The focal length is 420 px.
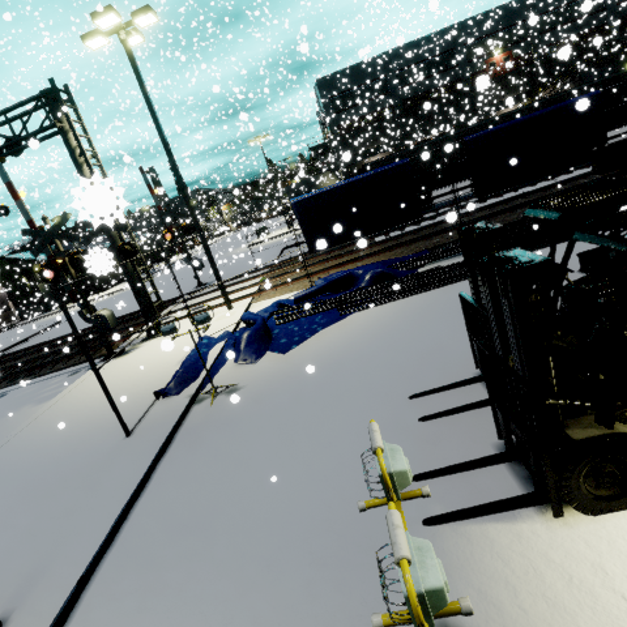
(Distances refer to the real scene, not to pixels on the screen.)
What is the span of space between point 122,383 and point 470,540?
9.87 meters

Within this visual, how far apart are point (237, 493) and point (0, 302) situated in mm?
61333

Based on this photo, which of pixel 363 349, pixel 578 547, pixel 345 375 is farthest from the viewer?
pixel 363 349

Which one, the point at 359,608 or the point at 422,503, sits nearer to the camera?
the point at 359,608

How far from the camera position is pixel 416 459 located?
16.1ft

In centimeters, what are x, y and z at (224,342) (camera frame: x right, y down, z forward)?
(-255, 86, 1164)

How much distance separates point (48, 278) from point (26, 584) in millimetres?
11319

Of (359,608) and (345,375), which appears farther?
(345,375)

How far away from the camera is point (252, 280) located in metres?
20.8

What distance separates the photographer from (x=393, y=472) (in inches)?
93.9

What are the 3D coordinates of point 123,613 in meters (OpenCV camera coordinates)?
(-1.90, 3.01, 3.99)

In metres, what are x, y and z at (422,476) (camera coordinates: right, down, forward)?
(1.16, 1.76, 4.54)

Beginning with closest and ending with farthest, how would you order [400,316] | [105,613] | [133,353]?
1. [105,613]
2. [400,316]
3. [133,353]

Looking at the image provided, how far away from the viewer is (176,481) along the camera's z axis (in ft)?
19.5

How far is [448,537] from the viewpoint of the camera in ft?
12.4

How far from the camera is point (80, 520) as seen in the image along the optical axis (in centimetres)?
549

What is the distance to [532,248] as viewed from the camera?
442 inches

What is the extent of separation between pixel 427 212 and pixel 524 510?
65.4ft

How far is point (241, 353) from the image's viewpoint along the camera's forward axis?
9987mm

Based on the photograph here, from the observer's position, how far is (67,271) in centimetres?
1389

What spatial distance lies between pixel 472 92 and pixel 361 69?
43.5 ft

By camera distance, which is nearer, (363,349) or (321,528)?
(321,528)

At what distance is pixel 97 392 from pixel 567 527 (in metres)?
10.9
